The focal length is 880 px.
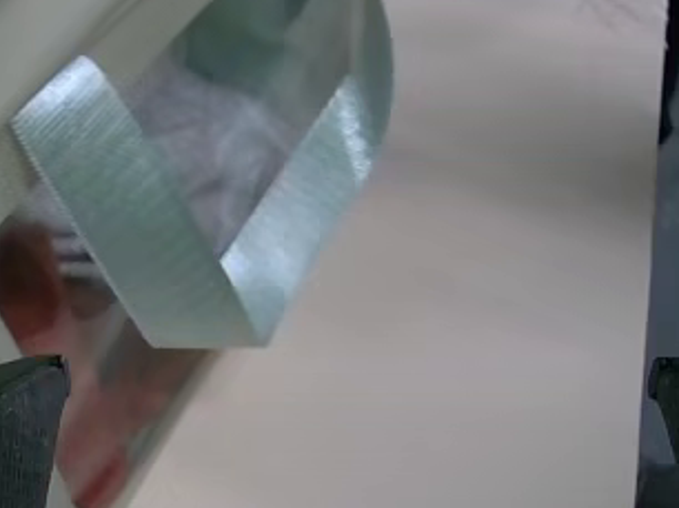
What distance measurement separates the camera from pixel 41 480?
0.091 m

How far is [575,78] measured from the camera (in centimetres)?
47.7

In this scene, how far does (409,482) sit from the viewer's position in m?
0.274

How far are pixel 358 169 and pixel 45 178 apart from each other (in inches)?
5.32

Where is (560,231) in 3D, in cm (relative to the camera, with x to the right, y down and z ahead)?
(9.3, -0.9, 37.9)

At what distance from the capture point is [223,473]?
0.263 meters

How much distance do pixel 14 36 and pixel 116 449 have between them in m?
0.125

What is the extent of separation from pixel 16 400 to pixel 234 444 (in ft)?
0.631

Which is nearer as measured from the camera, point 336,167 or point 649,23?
point 336,167

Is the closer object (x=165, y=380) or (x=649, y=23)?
(x=165, y=380)

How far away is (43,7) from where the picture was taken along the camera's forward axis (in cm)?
16.0

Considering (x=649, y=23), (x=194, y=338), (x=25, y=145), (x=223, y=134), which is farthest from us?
(x=649, y=23)

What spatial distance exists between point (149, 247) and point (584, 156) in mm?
286

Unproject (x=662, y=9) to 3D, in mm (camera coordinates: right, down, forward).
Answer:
(196, -148, 557)

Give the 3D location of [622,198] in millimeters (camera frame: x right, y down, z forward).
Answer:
(127, -24, 406)

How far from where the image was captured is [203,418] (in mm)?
276

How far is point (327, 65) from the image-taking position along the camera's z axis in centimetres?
28.6

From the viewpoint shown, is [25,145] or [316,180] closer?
[25,145]

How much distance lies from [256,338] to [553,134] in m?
0.256

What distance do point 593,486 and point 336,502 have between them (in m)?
0.087

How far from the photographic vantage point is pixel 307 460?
27.3 cm

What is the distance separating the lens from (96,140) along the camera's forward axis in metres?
0.170

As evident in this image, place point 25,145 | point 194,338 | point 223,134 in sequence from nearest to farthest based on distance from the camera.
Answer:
point 25,145, point 194,338, point 223,134
